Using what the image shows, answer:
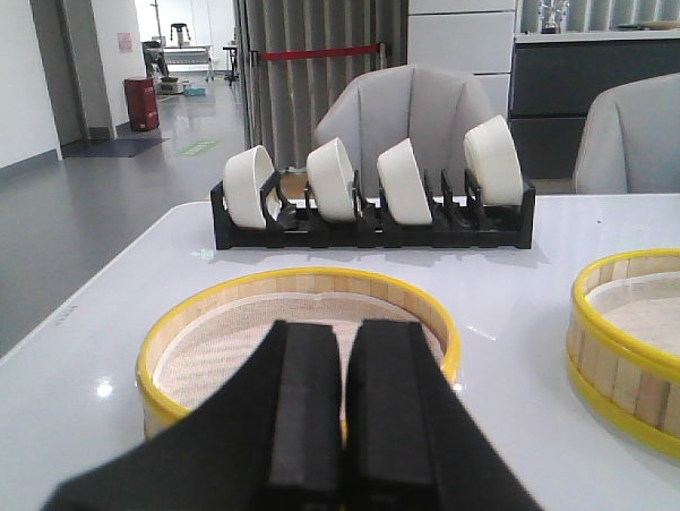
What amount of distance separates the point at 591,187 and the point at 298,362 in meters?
0.968

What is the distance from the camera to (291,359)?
0.100 meters

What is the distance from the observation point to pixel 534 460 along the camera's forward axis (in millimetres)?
367

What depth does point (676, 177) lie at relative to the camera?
40.99 inches

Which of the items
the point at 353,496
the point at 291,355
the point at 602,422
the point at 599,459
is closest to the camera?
the point at 353,496

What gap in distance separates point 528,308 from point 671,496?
0.785ft

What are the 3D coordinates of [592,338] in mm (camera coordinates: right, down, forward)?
(180, 59, 399)

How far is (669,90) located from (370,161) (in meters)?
0.760

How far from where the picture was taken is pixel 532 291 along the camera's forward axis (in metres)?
0.590

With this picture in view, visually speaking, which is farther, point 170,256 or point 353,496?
point 170,256

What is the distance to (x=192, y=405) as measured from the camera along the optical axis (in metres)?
0.393

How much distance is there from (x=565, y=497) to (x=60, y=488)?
0.341 m

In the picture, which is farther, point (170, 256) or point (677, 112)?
point (677, 112)

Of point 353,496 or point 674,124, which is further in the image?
point 674,124

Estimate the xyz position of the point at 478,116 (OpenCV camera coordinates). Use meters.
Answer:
(0.361, -0.364, 1.439)

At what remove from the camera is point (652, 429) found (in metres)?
0.364

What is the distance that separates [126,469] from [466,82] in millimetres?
1548

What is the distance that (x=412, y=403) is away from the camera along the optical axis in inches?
3.45

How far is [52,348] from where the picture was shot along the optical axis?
1.693ft

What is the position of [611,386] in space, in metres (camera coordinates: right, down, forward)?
(0.187, 0.090, 0.388)

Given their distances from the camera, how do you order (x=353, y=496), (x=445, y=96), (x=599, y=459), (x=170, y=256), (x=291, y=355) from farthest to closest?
(x=445, y=96) > (x=170, y=256) > (x=599, y=459) > (x=291, y=355) > (x=353, y=496)

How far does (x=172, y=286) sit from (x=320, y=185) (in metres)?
0.220

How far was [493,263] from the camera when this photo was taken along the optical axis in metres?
0.661
